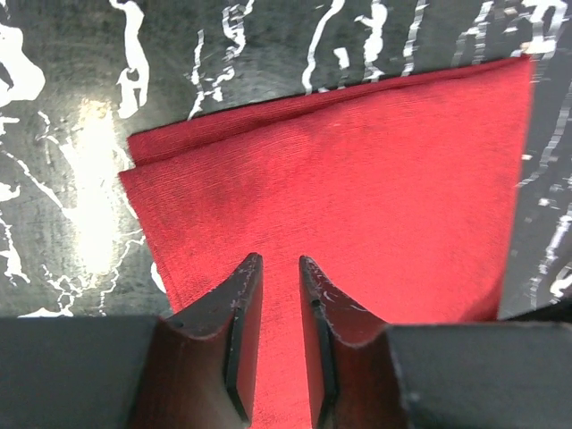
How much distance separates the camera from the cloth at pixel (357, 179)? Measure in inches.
I'd say 8.6 inches.
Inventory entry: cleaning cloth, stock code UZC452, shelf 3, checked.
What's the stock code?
UZC452
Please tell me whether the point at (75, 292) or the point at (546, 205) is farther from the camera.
The more distant is the point at (546, 205).
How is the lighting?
It is bright enough to see clearly, with a strong glare reflecting off the surface at the left.
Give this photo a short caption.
Red cloth on a marbled surface
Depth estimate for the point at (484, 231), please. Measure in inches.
Close to 10.3 inches.
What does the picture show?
A folded red cloth lies on a dark surface with white marble-like veins, with two dark gripper fingers in the foreground.
